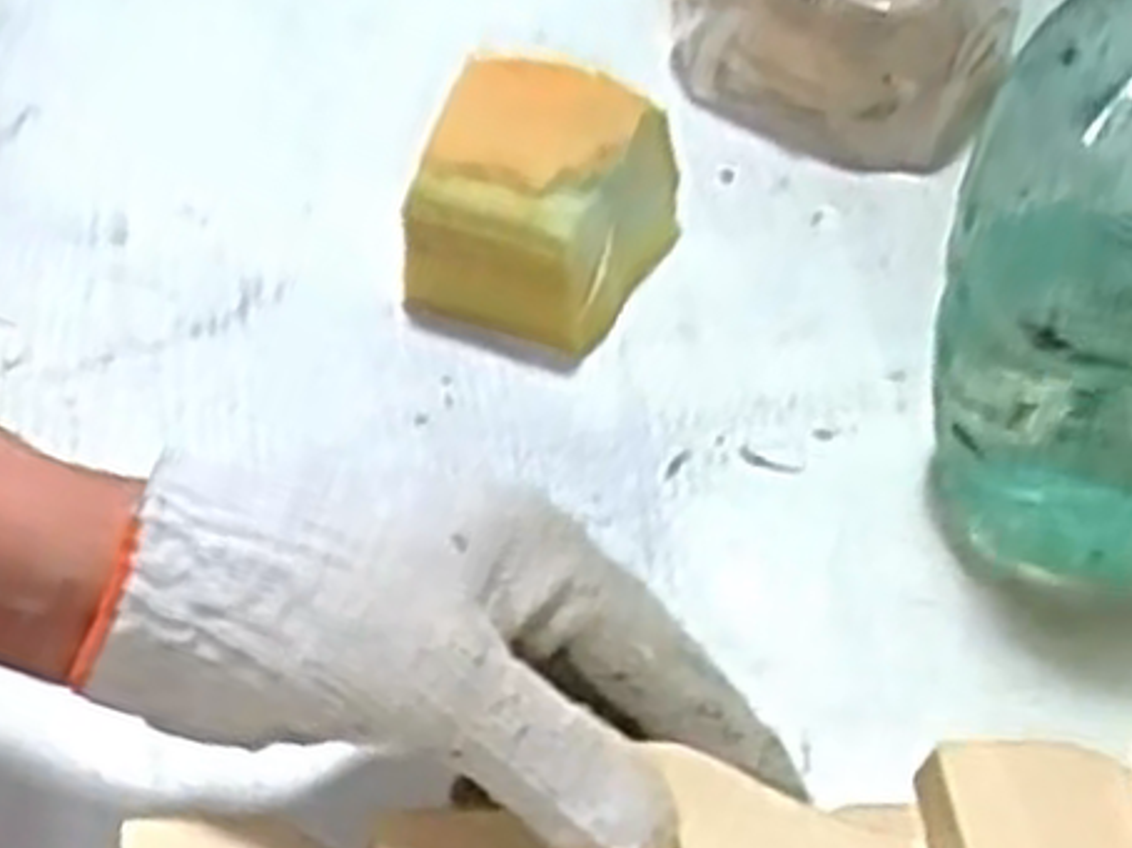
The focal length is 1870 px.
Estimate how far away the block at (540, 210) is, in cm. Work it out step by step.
Edge pixels: (546, 57), (548, 360)
Actual size ~ 8.7 cm
Size in pixels = sqrt((548 - 546)**2 + (360 - 57)**2) = 303 px
Distance = focal length * actual size / size in pixels = 1870 * 8.7 / 303 = 53.7 cm
